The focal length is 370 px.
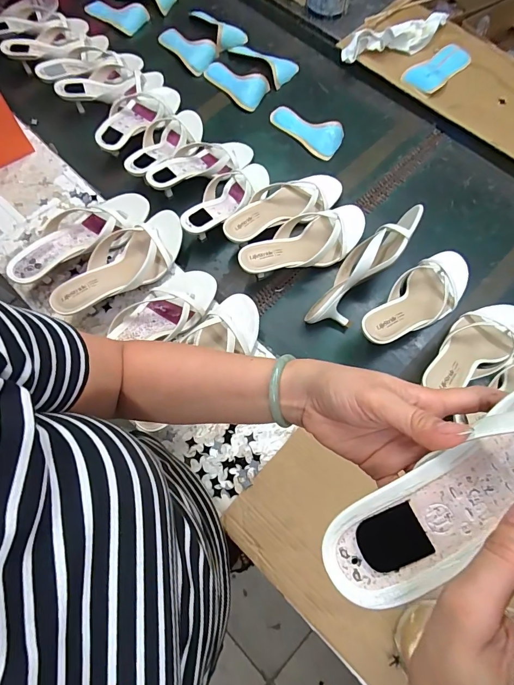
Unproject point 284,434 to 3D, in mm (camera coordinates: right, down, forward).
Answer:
(42, 139, 560)

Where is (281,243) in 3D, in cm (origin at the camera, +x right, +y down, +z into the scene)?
(4.2, -17.2, 64.0)

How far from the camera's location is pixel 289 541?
518 millimetres

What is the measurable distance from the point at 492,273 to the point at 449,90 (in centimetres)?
45.5

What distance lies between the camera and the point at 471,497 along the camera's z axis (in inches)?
8.52

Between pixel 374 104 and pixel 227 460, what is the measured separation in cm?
82.1

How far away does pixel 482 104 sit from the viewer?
811 mm

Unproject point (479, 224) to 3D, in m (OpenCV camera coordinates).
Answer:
(0.433, -0.231, 0.721)

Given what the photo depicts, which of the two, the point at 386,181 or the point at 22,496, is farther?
the point at 386,181

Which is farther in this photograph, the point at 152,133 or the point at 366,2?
the point at 366,2

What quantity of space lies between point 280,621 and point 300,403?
1.160m

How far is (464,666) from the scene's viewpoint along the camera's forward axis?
14.6cm

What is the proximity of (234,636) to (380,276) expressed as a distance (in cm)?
115.0

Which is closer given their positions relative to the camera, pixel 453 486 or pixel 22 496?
pixel 22 496

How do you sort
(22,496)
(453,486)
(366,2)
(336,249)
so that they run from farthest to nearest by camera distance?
1. (366,2)
2. (336,249)
3. (453,486)
4. (22,496)

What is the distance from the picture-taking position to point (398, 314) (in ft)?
1.940

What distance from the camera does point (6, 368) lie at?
207mm

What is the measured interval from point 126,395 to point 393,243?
507 mm

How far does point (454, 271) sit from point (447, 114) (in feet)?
1.329

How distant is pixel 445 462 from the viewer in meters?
0.219

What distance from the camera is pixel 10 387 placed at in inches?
7.91

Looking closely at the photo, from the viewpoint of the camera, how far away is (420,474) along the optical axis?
0.713ft

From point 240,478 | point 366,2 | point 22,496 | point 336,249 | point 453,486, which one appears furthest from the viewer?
point 366,2
